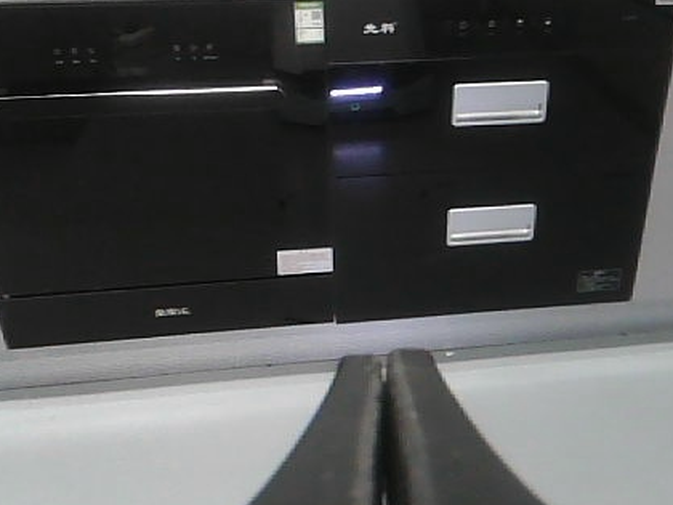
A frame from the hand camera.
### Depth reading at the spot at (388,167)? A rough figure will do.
about 5 feet

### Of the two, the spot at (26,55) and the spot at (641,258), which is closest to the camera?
the spot at (26,55)

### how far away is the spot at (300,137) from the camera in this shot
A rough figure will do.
about 4 feet

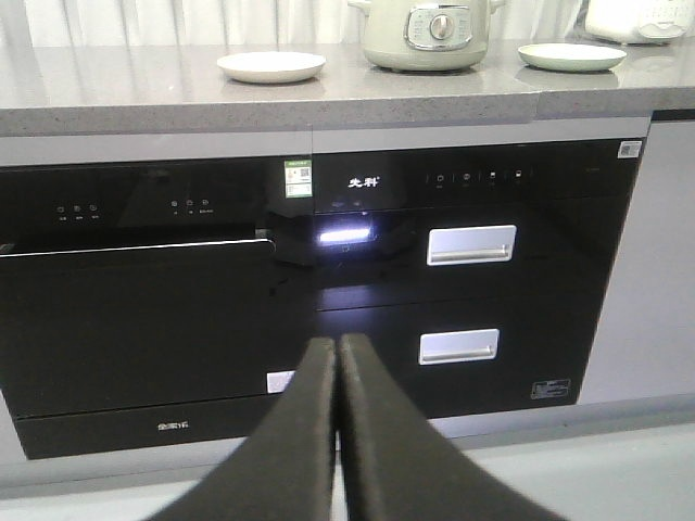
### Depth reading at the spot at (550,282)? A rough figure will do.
about 3 feet

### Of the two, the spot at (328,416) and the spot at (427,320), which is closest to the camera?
the spot at (328,416)

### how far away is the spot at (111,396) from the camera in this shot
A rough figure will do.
about 3 feet

